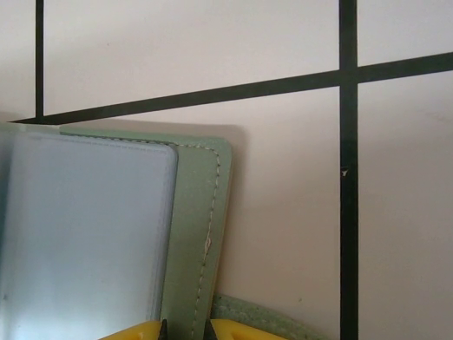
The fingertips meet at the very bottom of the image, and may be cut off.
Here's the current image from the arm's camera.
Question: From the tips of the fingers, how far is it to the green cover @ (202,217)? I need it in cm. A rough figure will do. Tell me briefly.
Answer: Roughly 3 cm.

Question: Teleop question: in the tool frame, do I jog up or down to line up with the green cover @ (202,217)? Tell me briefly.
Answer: Go up.

